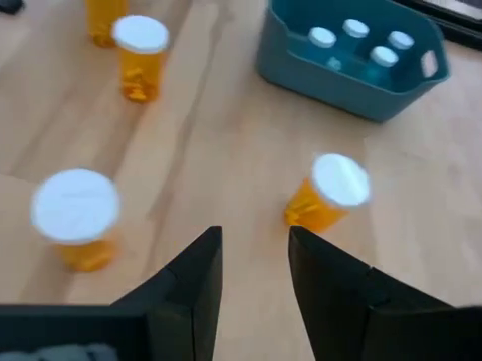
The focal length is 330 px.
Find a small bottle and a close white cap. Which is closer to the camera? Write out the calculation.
Small bottle: at (140, 34), depth ≈ 27.0 cm
Close white cap: at (75, 199), depth ≈ 18.0 cm
Comparison: 18.0 < 27.0
Closer to the camera: close white cap
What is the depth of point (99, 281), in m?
0.222
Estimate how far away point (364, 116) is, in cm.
37.9
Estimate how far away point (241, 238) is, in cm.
26.4
